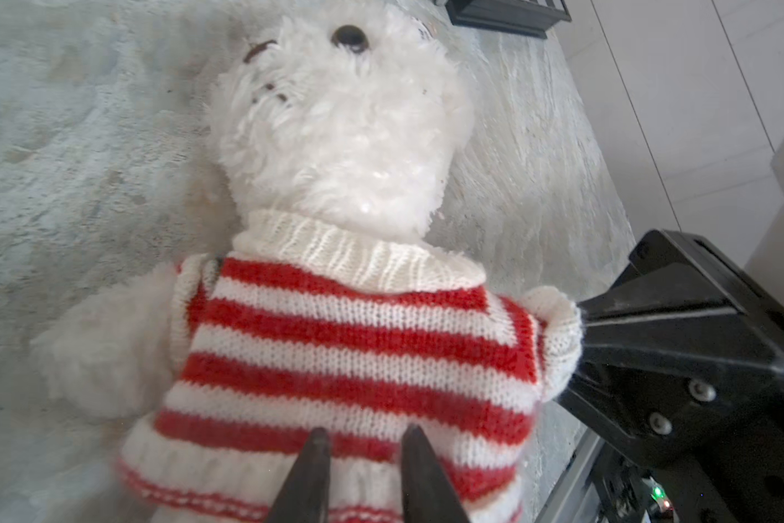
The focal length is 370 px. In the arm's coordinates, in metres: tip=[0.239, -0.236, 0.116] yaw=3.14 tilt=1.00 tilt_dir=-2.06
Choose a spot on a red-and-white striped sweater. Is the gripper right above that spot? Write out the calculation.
Red-and-white striped sweater: pixel (352, 340)
Spot straight below the gripper: (224, 421)
Offset right in the image ≈ 0.006 m
Offset up in the image ≈ 0.026 m
Image right, in the arm's axes = (cos(yaw), sin(yaw)) = (cos(3.14), sin(3.14)) = (-1.000, 0.002)
Image up, in the arm's axes = (-sin(yaw), cos(yaw)) = (-0.002, -1.000)
Move = offset right × image right + offset up × image up = 0.006 × (-1.000, 0.002) + 0.026 × (-0.002, -1.000) = (-0.006, -0.026) m
Goal = tip + move = (0.239, -0.236) + (-0.006, -0.026) = (0.233, -0.262) m
Distance to move = √((-0.006)² + (-0.026)²) = 0.027 m
Lined up (within 0.02 m)? 0.027 ≥ 0.02, so no
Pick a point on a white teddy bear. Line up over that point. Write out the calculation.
White teddy bear: pixel (340, 138)
Spot straight below the gripper: (224, 421)
Offset right in the image ≈ 0.000 m
Offset up in the image ≈ 0.092 m
Image right, in the arm's axes = (cos(yaw), sin(yaw)) = (cos(3.14), sin(3.14)) = (-1.000, 0.002)
Image up, in the arm's axes = (-sin(yaw), cos(yaw)) = (-0.002, -1.000)
Move = offset right × image right + offset up × image up = 0.000 × (-1.000, 0.002) + 0.092 × (-0.002, -1.000) = (0.000, -0.092) m
Goal = tip + move = (0.239, -0.236) + (0.000, -0.092) = (0.239, -0.328) m
Distance to move = √(0.000² + (-0.092)²) = 0.092 m
Lined up before moving (within 0.02 m)? 0.092 ≥ 0.02, so no
